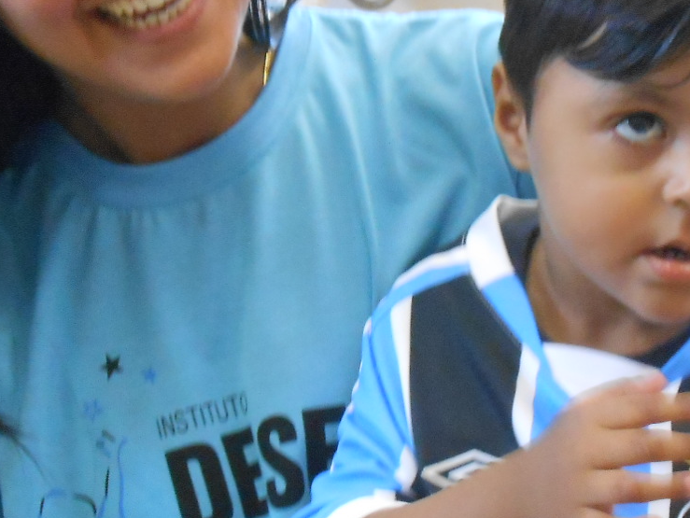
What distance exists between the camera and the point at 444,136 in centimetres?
91

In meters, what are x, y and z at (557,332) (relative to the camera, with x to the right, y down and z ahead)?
(0.13, 0.04, 0.79)

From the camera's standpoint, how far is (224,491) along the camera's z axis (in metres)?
0.84

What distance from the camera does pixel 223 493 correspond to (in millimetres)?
845

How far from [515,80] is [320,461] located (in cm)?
27

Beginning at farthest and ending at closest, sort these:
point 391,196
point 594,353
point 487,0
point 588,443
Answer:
point 487,0 > point 391,196 > point 594,353 > point 588,443

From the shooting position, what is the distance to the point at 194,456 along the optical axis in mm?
843

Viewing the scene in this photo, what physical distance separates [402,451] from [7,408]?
27 cm

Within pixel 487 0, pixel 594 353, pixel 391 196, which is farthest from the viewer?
pixel 487 0

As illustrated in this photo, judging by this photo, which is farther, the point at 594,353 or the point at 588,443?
the point at 594,353

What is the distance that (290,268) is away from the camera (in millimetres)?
868

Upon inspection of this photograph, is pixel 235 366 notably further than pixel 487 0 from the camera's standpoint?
No

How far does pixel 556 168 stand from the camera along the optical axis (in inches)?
29.3

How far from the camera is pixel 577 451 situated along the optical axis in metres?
0.65

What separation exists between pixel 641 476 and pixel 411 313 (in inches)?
8.7

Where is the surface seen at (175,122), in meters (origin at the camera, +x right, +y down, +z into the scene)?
(-0.12, -0.10, 0.92)

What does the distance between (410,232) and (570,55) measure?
199mm

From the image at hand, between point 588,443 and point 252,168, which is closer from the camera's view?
point 588,443

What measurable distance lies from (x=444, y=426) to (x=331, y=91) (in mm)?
275

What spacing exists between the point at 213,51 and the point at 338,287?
0.18m

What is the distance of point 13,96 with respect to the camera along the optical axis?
939 mm

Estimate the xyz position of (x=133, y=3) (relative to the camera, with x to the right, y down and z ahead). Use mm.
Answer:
(-127, -154, 784)

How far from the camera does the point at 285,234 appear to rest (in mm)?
875
